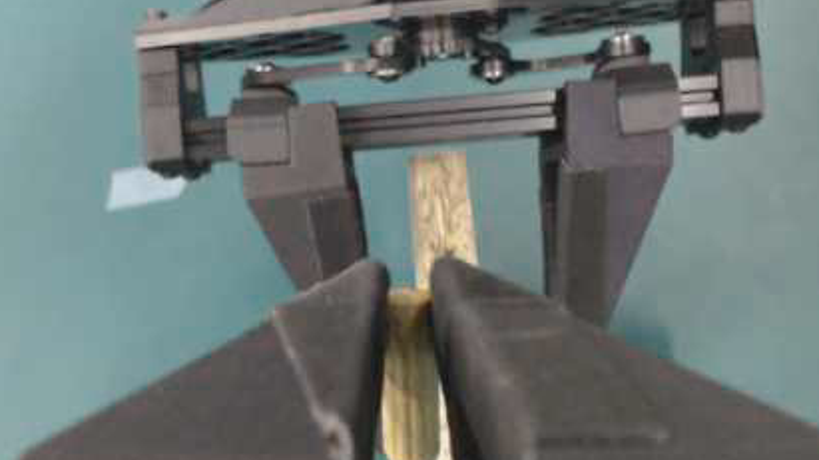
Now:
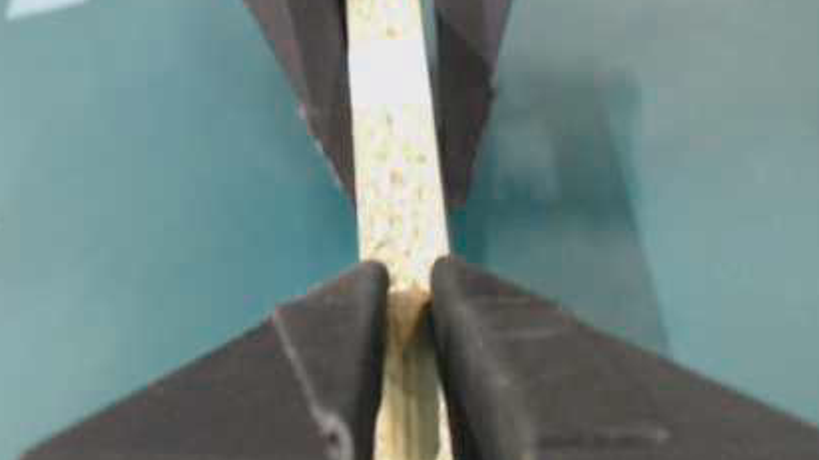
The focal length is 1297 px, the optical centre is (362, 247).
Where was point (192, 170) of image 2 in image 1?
hidden
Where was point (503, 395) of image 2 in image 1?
on the gripper
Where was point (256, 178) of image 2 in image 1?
hidden
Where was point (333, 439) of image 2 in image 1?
on the gripper
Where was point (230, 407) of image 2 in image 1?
on the gripper
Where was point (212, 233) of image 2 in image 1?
out of view
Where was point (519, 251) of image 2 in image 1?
out of view
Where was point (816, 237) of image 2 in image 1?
out of view
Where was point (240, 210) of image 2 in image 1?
out of view
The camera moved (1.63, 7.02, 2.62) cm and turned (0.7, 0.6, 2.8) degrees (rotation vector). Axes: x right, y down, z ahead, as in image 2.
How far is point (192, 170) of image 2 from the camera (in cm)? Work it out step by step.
In image 1: hidden, so can't triangulate
Depth by eye ≈ 32.1 cm
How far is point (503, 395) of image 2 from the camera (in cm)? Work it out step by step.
In image 1: it moves with the camera, so can't triangulate
Depth by eye ≈ 11.0 cm
